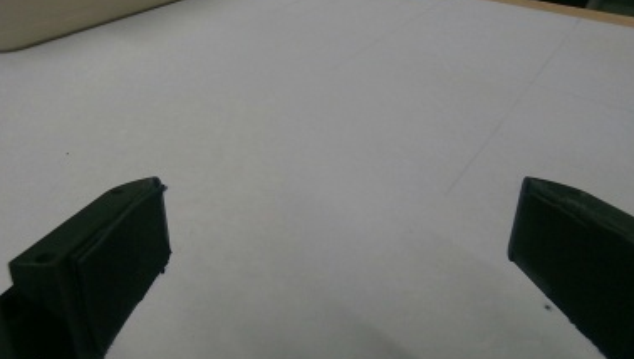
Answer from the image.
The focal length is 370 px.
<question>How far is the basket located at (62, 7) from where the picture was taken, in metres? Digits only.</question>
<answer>0.303</answer>
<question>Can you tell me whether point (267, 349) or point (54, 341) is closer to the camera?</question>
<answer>point (54, 341)</answer>
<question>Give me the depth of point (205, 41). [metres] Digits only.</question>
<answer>0.307</answer>
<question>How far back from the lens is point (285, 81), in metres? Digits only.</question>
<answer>0.258</answer>
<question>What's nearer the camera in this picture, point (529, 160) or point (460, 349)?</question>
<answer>point (460, 349)</answer>
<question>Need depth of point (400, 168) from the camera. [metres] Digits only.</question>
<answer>0.193</answer>
